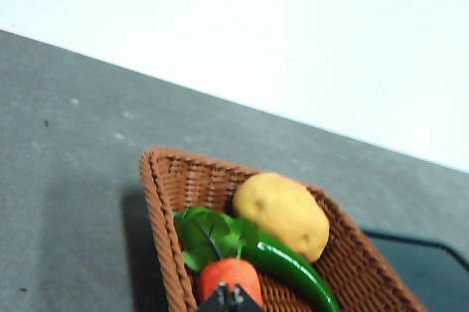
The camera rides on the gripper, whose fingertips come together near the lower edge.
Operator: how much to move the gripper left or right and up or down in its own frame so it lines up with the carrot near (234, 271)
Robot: Right by 0.1 in, down by 2.7 in
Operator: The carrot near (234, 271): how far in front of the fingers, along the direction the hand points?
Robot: Around 5.6 in
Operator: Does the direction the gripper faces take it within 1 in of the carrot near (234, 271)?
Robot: No
